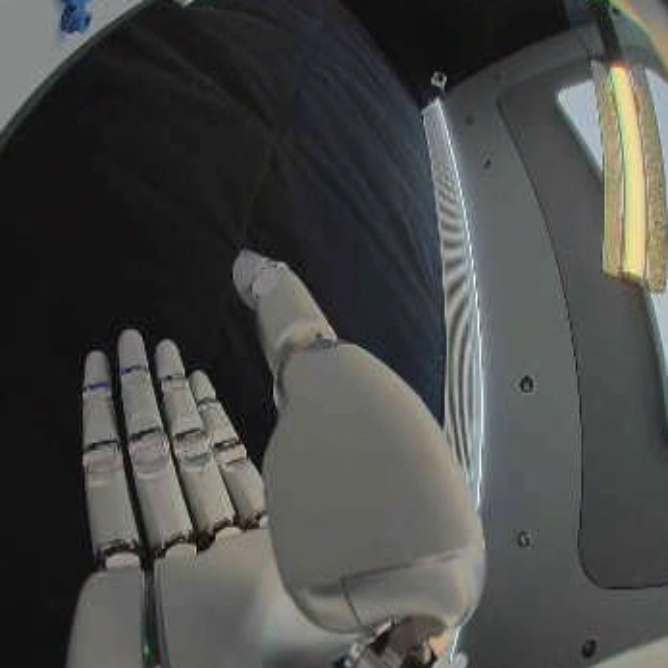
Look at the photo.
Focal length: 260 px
Of the spot at pixel (505, 330) and the spot at pixel (206, 193), the more distant from the viewpoint is the spot at pixel (505, 330).
The spot at pixel (195, 149) is at a depth of 21 in.
As far as I can tell, the spot at pixel (478, 437) is 56 in from the camera.
The depth of the spot at pixel (359, 305) minus the depth of the spot at pixel (230, 162) comes out to 13 in.
